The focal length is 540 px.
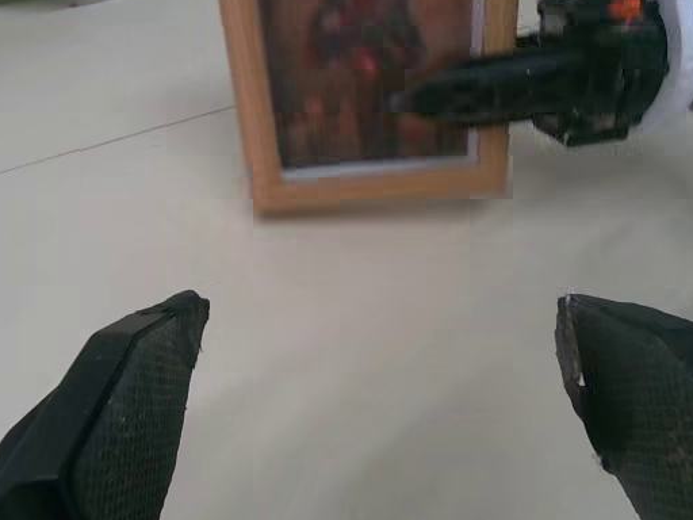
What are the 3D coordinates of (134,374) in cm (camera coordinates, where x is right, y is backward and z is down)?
(-2.9, -7.1, 1.5)

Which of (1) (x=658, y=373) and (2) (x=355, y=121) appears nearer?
(1) (x=658, y=373)

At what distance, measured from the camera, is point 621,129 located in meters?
0.214

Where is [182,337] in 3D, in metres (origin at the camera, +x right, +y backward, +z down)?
(-0.028, -0.090, 0.013)

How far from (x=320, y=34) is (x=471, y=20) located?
5.9cm

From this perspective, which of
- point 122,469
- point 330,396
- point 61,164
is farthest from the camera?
point 61,164

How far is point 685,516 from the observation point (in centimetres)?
6.8

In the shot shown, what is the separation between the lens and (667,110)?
20.5 cm

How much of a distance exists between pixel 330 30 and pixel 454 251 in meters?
0.101

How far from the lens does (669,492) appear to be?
71 millimetres

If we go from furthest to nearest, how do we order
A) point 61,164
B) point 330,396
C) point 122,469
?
point 61,164 > point 330,396 > point 122,469

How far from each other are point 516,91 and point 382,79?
0.053 metres

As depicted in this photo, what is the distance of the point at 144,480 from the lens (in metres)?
0.072

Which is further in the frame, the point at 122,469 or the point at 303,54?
the point at 303,54

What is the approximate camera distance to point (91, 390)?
0.215 feet

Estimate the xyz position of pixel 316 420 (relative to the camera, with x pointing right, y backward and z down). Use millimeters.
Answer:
(-10, -166, 50)

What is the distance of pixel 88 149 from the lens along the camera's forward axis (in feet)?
0.856

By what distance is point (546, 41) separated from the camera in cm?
20.9

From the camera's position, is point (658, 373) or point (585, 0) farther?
point (585, 0)

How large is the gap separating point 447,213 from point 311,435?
12.0cm

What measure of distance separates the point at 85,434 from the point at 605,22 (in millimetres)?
211

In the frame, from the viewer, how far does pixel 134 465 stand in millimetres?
70

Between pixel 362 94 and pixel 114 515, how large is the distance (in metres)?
0.188
